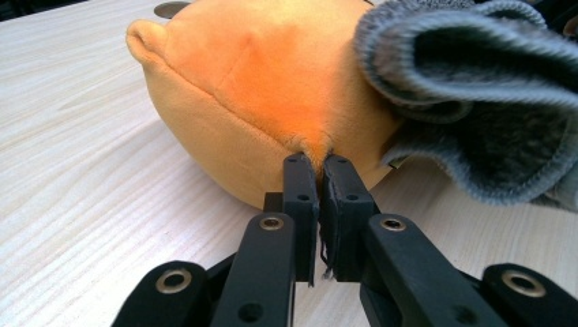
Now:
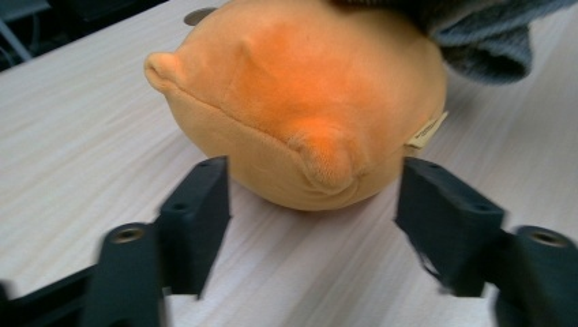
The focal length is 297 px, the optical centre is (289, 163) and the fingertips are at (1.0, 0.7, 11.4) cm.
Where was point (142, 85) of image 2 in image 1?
[103, 72]
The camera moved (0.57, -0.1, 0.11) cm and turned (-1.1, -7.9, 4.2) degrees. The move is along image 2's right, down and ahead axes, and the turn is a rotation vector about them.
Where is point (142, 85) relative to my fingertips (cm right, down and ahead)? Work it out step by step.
In image 1: (103, 72)
Lens distortion: small
Corrected for the turn = (103, 72) rotated by (1.1, 7.9, -4.2) degrees = (149, 84)
Parallax in x = 149 − 142 = 7 px, too small to triangulate
Depth ≈ 26.7 cm
Right of the camera = (x − centre x) × depth / focal length = (142 − 289) × 26.7 / 297 = -13.2 cm
Down from the camera = (y − centre y) × depth / focal length = (85 − 163) × 26.7 / 297 = -7.0 cm
Offset = (right, down, depth) − fingertips = (-13.2, -7.0, 26.7) − (1.0, 0.7, 11.4) = (-14.2, -7.7, 15.3) cm
Between the fingers? no
